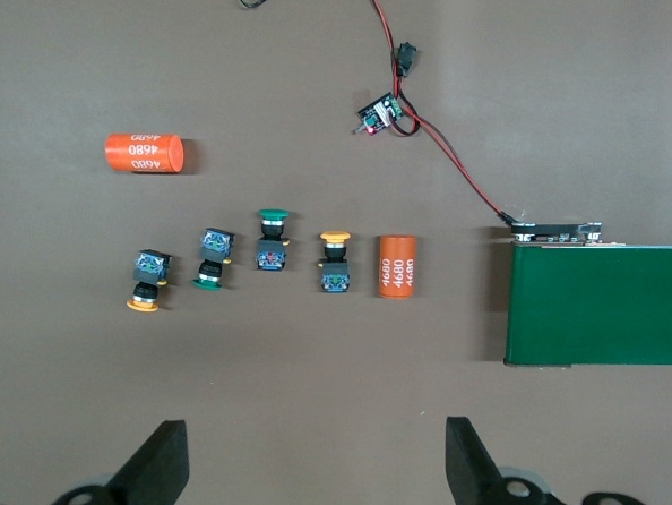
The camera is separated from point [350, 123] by 23 in.
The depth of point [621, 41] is 22 in.
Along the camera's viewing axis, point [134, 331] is 24 in out.
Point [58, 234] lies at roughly 24 in from the camera.
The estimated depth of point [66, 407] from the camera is 25 in.
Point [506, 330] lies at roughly 24 in from the camera.
